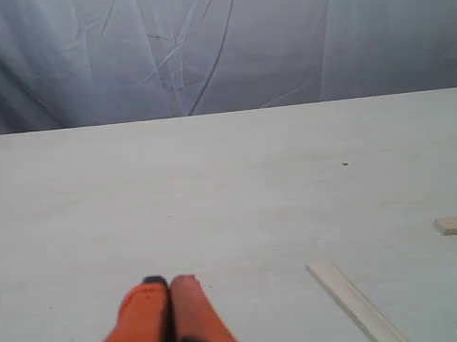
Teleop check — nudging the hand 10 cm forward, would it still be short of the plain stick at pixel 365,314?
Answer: Yep.
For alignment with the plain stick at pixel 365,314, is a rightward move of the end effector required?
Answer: Yep.
